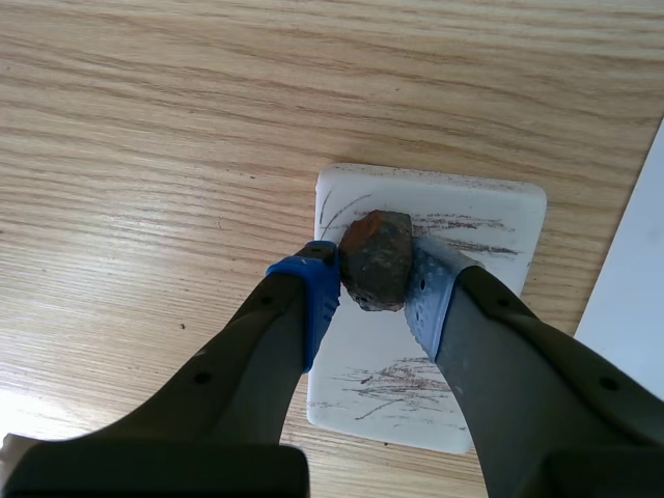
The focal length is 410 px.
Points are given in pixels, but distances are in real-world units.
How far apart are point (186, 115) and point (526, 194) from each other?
3.96 inches

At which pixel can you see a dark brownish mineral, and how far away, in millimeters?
(377, 259), 126 millimeters

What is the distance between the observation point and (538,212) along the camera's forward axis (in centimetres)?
10.6

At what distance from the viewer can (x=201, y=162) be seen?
12.9 cm

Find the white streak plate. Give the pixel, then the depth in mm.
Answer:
(423, 406), 143 mm

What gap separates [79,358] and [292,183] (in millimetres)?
136

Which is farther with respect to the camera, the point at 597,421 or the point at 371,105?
the point at 371,105

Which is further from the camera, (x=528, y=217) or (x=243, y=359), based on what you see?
(x=528, y=217)

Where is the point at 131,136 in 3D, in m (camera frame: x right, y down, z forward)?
(-0.065, -0.039, 0.130)

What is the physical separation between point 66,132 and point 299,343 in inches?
4.08

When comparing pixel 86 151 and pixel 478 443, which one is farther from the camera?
pixel 86 151

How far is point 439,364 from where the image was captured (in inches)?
4.87

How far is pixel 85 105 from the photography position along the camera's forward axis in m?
0.128

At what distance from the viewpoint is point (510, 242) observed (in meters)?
0.110

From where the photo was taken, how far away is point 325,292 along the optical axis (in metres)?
0.123

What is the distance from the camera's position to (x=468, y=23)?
10.0 cm

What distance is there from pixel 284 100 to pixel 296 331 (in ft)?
0.215

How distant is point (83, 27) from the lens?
0.117 metres

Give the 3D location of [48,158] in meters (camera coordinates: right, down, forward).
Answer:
(-0.099, -0.034, 0.139)
